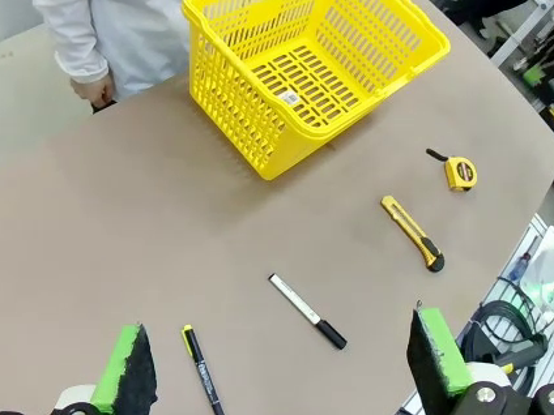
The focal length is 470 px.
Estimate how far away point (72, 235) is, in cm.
57.4
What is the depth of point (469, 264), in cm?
71.9
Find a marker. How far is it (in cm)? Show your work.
Location: (306, 309)
Opposite edges: (272, 275), (344, 347)
Size in pixels = sqrt((344 - 272)^2 + (347 - 275)^2) = 102 px
Physical size: about 13.7 cm
Depth = focal length * physical size / size in pixels = 470 * 13.7 / 102 = 63.1 cm
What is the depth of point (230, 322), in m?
0.575
